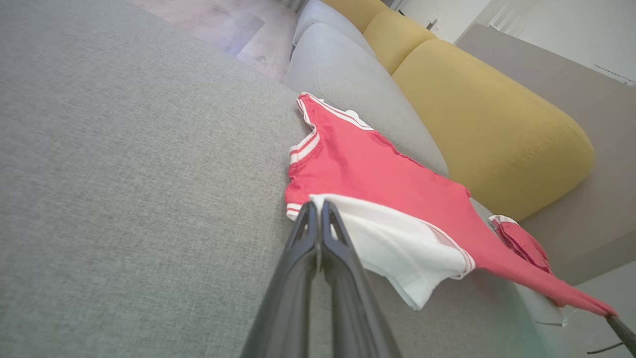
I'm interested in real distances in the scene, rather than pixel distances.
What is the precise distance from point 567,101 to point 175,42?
1.299 metres

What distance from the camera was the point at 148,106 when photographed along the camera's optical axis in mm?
201

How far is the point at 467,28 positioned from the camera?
1.573 metres

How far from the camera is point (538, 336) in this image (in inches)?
13.22

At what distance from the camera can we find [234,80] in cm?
30.8

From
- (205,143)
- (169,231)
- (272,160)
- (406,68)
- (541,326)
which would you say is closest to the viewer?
(169,231)

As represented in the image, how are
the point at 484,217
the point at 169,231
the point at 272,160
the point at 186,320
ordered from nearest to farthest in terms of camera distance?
the point at 186,320 < the point at 169,231 < the point at 272,160 < the point at 484,217

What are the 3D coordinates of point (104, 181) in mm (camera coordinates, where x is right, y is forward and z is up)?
(-133, 147, 5)

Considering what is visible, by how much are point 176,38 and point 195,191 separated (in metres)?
0.264

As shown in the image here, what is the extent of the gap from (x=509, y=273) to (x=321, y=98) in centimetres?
53.5

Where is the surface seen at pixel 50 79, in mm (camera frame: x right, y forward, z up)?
(-199, 169, 81)

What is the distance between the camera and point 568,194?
78.3 cm

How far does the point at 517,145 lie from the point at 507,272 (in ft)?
2.161

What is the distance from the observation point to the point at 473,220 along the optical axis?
34.3 centimetres

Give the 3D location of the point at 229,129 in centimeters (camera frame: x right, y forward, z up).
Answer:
(-8.6, 23.7, 5.9)

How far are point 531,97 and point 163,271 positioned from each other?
1052 mm

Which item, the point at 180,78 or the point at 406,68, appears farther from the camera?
the point at 406,68

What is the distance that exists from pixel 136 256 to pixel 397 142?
670 mm

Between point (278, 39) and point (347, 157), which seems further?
point (278, 39)

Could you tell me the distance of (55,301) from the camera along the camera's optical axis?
0.106 metres

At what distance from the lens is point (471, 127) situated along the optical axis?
86.5cm

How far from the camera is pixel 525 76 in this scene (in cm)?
108.3

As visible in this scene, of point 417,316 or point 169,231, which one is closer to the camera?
point 169,231
